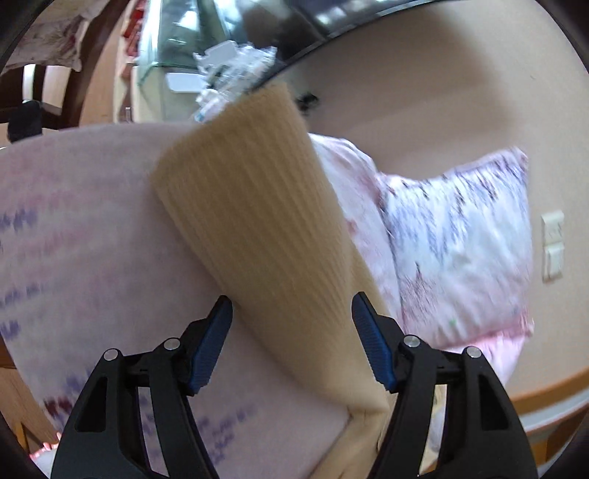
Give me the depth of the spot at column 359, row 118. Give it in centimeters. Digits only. 51.0
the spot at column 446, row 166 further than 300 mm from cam Yes
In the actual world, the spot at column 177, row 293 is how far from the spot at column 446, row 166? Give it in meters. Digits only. 0.560
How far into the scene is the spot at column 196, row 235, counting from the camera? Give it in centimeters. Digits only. 10.8
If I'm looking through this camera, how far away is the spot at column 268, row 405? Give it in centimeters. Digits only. 14.1
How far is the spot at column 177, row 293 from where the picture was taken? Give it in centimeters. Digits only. 11.4
